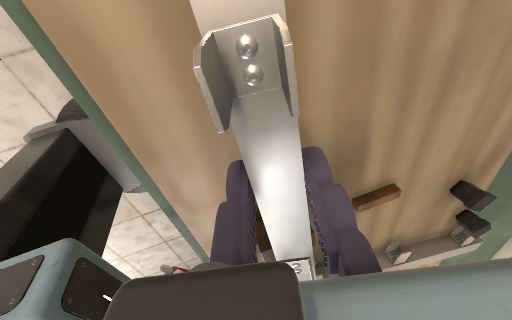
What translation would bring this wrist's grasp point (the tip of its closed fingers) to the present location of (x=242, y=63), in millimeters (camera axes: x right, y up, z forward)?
(-3, 35, -51)

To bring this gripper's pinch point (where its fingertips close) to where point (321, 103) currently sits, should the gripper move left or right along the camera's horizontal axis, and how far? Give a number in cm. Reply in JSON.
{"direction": "right", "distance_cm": 4.9}

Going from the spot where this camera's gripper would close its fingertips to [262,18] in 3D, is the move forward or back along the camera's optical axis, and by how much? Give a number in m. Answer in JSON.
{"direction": "back", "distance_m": 0.058}

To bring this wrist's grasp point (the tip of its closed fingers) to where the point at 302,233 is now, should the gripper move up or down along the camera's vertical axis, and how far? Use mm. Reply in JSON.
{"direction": "down", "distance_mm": 39}

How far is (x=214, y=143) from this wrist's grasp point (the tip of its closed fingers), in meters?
0.050

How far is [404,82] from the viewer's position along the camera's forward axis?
0.554 ft

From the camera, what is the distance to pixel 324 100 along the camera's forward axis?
0.523ft

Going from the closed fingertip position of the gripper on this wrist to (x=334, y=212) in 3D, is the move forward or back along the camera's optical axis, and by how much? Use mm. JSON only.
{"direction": "back", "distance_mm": 41}

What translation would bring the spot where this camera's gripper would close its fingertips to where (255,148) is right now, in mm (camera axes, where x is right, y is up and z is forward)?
(1, 10, -28)

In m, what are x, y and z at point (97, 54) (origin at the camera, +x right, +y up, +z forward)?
(-0.079, 0.053, 0.110)

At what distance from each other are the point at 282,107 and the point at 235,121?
0.059ft

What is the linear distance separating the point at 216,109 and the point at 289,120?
3.9 cm

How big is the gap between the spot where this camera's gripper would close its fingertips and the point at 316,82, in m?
0.078

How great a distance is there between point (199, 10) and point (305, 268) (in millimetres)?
158

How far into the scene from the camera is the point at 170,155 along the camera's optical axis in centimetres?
15.3

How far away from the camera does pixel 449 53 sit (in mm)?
164

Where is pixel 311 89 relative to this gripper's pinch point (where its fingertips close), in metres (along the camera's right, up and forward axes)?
(0.040, 0.053, 0.033)

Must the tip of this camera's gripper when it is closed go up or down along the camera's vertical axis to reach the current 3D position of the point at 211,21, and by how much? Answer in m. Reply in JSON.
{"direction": "up", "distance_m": 0.044}

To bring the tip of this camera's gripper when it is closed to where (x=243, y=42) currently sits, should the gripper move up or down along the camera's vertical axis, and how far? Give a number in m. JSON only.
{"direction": "up", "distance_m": 0.039}

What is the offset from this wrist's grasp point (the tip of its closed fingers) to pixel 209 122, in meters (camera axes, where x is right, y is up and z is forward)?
(-0.029, 0.030, 0.028)
